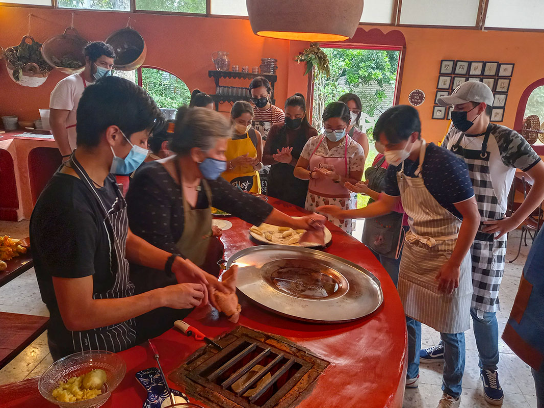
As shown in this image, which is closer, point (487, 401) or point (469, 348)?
point (487, 401)

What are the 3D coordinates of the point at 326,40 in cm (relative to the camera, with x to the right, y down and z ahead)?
(29, -87, 194)

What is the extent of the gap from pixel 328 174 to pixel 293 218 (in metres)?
0.85

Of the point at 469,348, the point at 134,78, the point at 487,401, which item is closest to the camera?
the point at 487,401

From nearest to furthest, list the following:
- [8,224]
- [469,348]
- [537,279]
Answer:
[537,279] → [469,348] → [8,224]

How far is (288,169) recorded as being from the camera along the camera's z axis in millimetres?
3306

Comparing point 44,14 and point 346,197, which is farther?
point 44,14

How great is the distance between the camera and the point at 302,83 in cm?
573

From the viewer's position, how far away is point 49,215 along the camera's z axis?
1.09 m

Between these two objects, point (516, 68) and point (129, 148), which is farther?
point (516, 68)

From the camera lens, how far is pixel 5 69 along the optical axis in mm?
5956

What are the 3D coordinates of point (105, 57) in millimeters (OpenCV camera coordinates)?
(-1470, -1291, 3278)

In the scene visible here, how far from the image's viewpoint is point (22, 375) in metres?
2.53

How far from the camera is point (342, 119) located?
284cm

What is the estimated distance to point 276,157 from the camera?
3096 millimetres

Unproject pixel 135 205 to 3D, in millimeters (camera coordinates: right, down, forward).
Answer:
(-573, 5, 1557)

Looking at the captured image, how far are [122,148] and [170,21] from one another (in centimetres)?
528

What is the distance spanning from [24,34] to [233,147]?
488 centimetres

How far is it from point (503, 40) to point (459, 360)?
5.35 metres

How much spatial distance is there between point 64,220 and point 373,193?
205 centimetres

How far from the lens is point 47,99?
600 centimetres

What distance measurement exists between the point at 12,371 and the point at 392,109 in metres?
2.99

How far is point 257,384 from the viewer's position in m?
1.08
